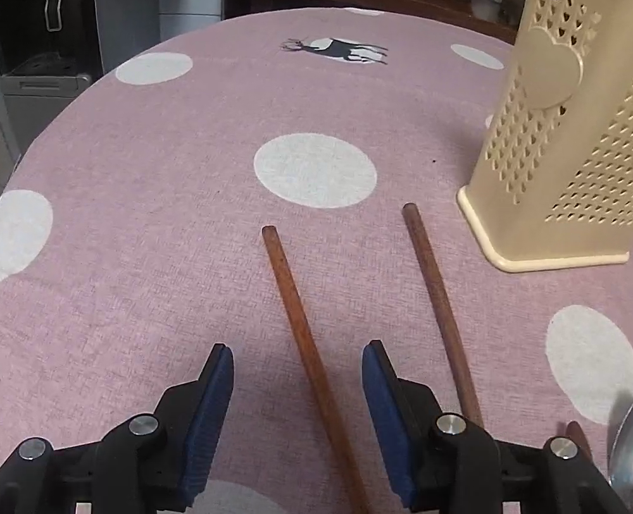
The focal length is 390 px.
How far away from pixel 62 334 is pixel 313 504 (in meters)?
0.119

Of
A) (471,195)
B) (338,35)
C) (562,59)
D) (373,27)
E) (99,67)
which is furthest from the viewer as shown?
(99,67)

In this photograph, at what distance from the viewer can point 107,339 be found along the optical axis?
0.137 metres

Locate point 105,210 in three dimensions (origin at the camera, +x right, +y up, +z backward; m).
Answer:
(-0.110, 0.024, -0.180)

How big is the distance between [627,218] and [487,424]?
0.145 metres

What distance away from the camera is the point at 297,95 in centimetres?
27.3

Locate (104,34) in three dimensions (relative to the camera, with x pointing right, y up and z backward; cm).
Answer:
(-41.3, 44.0, -58.9)

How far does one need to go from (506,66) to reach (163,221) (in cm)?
45.5

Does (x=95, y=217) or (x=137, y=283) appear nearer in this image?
(x=137, y=283)

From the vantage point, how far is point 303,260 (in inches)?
6.90

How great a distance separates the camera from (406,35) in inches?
16.32

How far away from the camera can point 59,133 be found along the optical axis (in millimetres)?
221

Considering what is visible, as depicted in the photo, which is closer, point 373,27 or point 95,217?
point 95,217

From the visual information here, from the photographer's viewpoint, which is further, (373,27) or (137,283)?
(373,27)

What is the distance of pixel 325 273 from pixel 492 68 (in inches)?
14.92

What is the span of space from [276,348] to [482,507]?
104mm

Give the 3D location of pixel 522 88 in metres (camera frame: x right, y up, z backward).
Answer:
(0.095, 0.076, -0.148)

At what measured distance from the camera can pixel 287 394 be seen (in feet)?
0.443

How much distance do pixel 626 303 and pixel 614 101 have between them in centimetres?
14.2

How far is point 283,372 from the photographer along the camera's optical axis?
14.0cm

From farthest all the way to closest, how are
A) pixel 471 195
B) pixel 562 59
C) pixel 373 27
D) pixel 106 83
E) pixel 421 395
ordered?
pixel 373 27, pixel 106 83, pixel 471 195, pixel 562 59, pixel 421 395

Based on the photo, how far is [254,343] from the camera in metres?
0.147

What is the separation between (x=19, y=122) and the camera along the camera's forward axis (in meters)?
0.704
